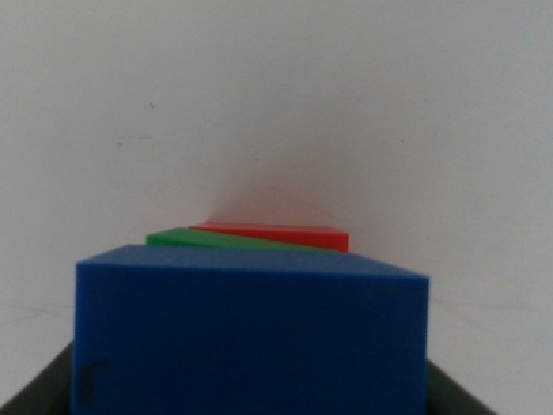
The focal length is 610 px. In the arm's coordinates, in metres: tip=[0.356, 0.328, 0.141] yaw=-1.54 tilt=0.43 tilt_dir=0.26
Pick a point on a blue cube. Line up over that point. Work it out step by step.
Blue cube: at (252, 351)
Going straight down, the gripper lands at: (231, 390)
Gap right in the image ≈ 0.005 m
Gap up in the image ≈ 0.011 m
Image right, in the arm's axes = (cos(yaw), sin(yaw)) = (cos(-1.54), sin(-1.54)) = (0.031, -1.000)
Image up, in the arm's axes = (-sin(yaw), cos(yaw)) = (1.000, 0.031)
Move = gap right * image right + gap up * image up = 0.005 * (0.031, -1.000) + 0.011 * (1.000, 0.031) = (0.011, -0.005) m
Target = tip + move = (0.356, 0.328) + (0.011, -0.005) = (0.367, 0.323) m
Distance to move = sqrt(0.011^2 + (-0.005)^2) = 0.012 m
Already lined up (within 0.02 m)? 0.012 < 0.02, so yes
